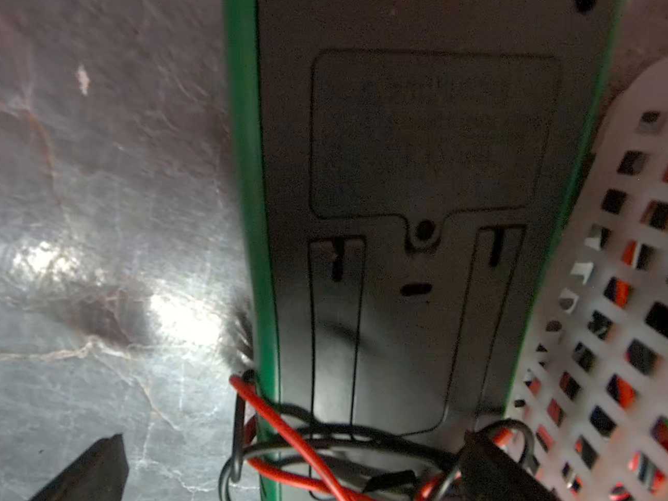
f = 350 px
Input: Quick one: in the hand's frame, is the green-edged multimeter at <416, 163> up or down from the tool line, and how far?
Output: up: 0.070 m
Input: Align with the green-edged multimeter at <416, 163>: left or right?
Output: right
